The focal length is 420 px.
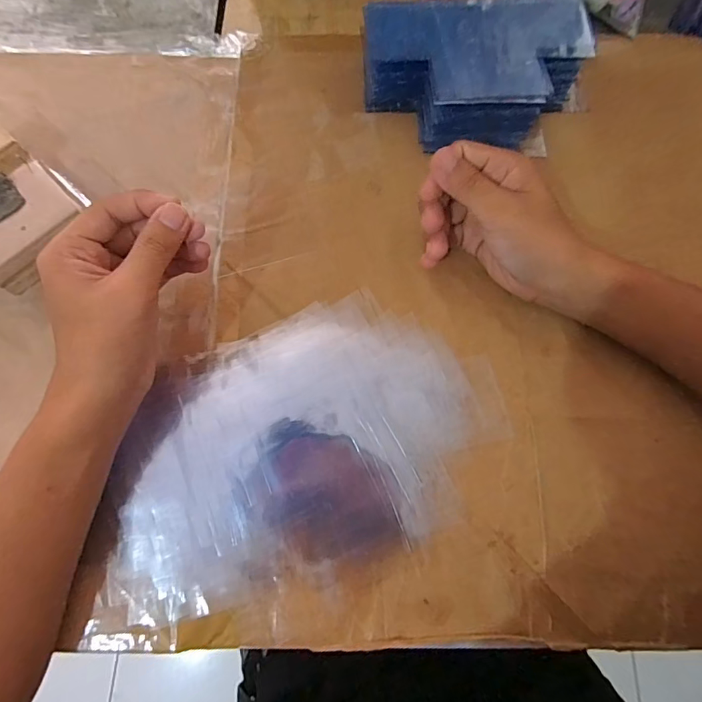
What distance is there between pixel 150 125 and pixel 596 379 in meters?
0.416

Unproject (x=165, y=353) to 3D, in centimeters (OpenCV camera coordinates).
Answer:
(-13.5, 0.1, 30.2)

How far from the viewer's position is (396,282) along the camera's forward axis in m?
0.328

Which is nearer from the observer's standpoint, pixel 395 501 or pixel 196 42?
pixel 395 501

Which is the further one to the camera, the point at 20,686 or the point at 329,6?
the point at 329,6

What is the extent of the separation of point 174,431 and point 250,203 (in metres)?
0.186

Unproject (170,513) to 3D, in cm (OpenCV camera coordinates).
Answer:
(-11.7, 10.3, 27.9)

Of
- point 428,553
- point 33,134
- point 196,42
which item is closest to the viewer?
point 428,553

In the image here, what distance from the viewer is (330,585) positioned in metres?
0.288

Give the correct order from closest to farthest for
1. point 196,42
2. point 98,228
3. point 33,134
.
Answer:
point 98,228 → point 33,134 → point 196,42

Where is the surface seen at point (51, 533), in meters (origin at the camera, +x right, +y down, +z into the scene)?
(-0.166, 0.100, 0.237)

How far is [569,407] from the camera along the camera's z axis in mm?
313

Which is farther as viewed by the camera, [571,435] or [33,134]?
[33,134]

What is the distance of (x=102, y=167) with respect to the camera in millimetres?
339

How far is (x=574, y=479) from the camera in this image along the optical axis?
30.7cm

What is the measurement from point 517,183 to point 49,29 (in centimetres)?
47.8

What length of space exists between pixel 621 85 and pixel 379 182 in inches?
9.67

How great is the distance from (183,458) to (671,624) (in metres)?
0.337

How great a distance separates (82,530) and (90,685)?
48.59 inches

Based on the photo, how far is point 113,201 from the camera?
231mm

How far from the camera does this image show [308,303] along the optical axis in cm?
32.0

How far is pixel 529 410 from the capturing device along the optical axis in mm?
313

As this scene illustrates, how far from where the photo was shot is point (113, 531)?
278mm
